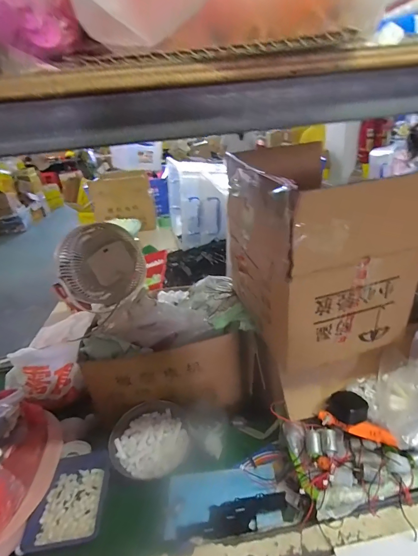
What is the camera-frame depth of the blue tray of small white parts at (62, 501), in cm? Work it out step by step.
Edge pixels: (105, 450), (16, 553)
Real size parallel to the image plane ≈ 21.6 cm
Size in the image = √((105 - 16)² + (553 - 450)²) = 136 px
Focal length ≈ 320 px
Distance from the camera = focal length × real size / size in the image = 320 × 21.6 / 136 = 50.8 cm
